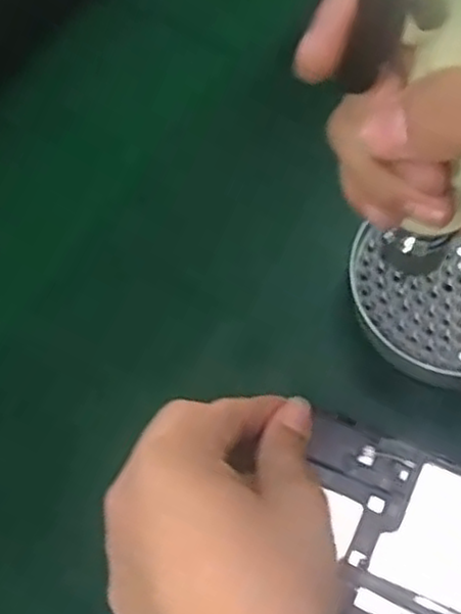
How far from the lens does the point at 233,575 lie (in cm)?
24.0

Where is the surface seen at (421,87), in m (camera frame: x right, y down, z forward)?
(0.052, -0.059, 0.192)

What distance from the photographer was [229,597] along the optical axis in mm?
238

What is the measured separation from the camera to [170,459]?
0.862 feet

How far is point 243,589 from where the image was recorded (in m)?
0.239

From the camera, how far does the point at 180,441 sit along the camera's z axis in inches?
10.63

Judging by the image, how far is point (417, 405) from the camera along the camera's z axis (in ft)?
1.127

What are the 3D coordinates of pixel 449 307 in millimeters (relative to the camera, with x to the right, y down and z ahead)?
(112, 0, 357)

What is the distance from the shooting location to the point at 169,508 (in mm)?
250

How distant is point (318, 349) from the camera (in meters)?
0.367

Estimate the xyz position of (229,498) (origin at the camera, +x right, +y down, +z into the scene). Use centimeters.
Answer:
(0.1, 6.7, 25.6)

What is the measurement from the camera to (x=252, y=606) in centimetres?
23.6
